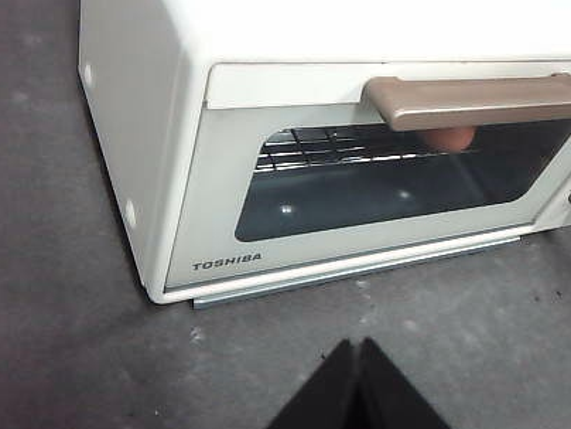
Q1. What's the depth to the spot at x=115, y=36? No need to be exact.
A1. 36 centimeters

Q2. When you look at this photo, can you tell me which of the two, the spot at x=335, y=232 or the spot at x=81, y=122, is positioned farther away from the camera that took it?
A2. the spot at x=81, y=122

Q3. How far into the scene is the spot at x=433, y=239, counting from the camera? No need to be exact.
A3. 45 centimeters

